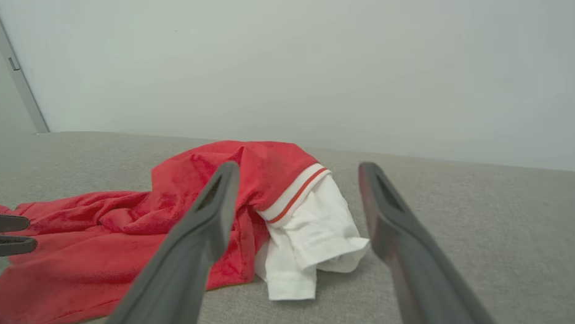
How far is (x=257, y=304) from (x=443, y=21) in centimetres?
51.8

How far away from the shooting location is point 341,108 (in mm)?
609

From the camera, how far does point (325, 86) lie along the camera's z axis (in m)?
0.598

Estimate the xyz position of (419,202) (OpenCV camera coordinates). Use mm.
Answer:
(139, 42, 314)

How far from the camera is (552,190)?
33.3cm

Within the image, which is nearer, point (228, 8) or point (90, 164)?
point (90, 164)

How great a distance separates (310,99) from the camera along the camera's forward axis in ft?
2.031

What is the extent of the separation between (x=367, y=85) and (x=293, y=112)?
163 mm

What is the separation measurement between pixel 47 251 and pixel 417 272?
0.292 meters

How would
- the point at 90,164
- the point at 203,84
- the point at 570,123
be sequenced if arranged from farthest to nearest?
1. the point at 203,84
2. the point at 570,123
3. the point at 90,164

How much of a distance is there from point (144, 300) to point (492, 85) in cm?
61.6

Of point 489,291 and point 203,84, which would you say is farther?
point 203,84

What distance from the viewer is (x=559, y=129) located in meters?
0.509

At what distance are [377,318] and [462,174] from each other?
0.804ft

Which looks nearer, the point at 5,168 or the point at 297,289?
the point at 297,289

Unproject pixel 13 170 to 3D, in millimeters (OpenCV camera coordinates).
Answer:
(-399, 12, 434)

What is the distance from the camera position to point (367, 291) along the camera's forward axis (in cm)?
22.3

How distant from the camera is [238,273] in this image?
0.775 feet

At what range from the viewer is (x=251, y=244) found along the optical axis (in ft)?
0.710

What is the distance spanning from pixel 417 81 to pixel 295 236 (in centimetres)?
44.8

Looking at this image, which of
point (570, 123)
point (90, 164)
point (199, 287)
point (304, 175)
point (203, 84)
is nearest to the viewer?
point (199, 287)

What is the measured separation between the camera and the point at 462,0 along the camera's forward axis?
0.466 metres

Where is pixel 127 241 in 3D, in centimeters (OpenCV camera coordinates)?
(-12.6, 6.2, 23.8)
